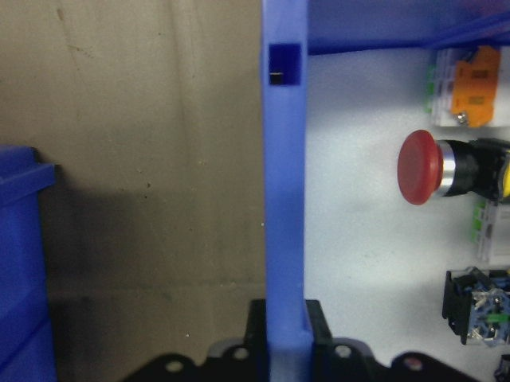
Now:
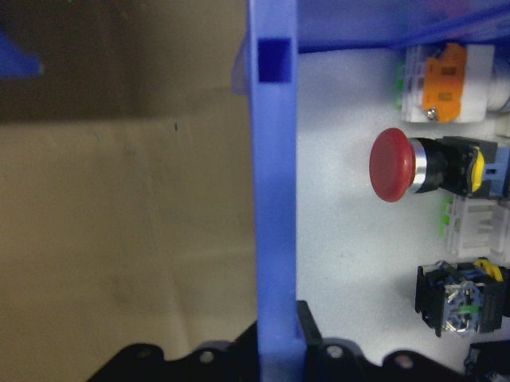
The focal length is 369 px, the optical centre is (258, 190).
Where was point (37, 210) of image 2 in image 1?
out of view
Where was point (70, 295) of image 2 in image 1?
out of view
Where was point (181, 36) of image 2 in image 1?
out of view
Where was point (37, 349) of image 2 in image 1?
out of view
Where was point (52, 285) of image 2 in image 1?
out of view
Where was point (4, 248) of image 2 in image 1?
out of view
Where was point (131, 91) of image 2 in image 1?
out of view
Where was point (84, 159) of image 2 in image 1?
out of view
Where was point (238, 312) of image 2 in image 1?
out of view
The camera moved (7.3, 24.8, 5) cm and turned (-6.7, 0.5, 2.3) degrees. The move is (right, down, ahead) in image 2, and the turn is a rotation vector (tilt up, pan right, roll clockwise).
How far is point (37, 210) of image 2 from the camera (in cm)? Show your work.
Same point in image 1: out of view, so can't triangulate
Depth by eye ≈ 30.5 cm
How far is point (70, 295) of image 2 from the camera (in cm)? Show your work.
Same point in image 1: out of view, so can't triangulate
Depth by eye ≈ 33.6 cm
